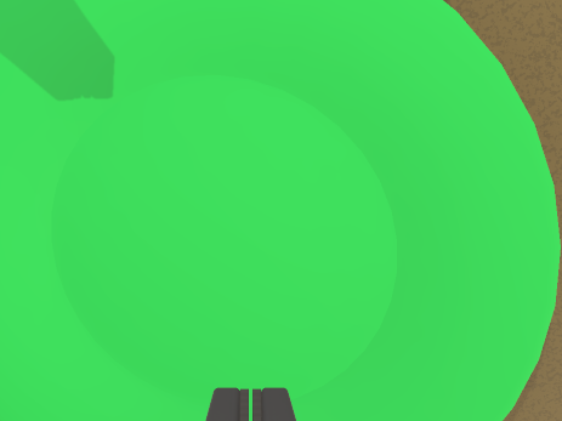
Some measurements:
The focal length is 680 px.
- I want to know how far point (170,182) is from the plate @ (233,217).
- 2.4 centimeters
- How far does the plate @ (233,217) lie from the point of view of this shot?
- 22.0 centimeters
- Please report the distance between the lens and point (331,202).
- 21.3 centimeters
